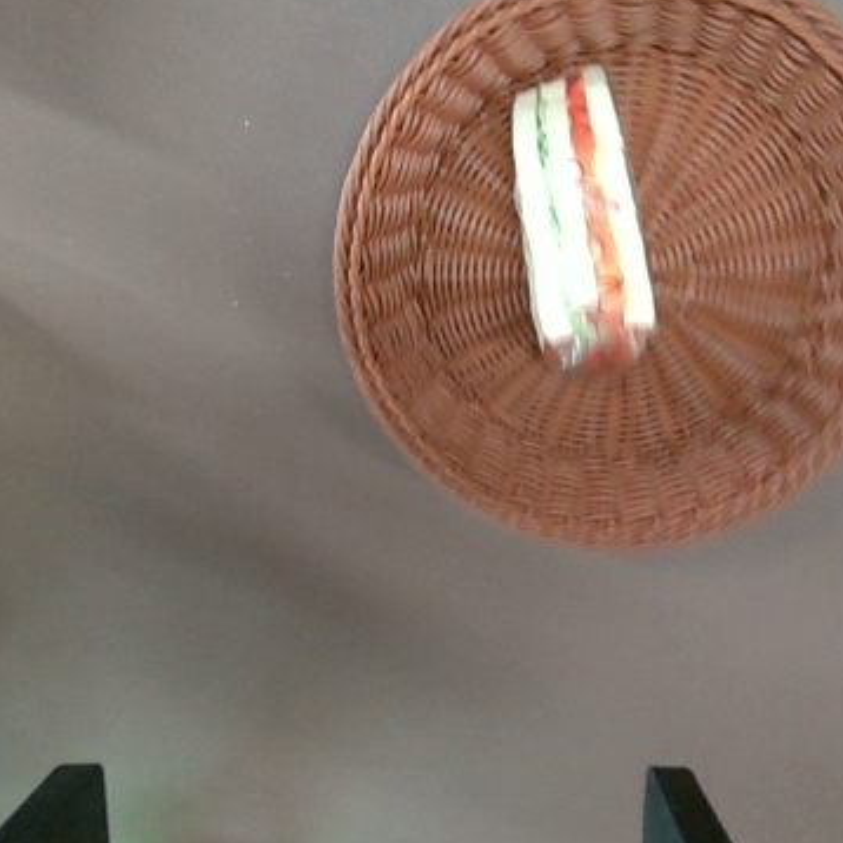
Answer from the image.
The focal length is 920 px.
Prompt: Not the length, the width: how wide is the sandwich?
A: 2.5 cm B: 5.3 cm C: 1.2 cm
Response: B

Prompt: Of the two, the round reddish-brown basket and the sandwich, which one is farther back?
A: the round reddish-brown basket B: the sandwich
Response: A

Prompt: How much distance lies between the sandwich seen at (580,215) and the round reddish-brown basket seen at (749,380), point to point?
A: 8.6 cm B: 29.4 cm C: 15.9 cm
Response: C

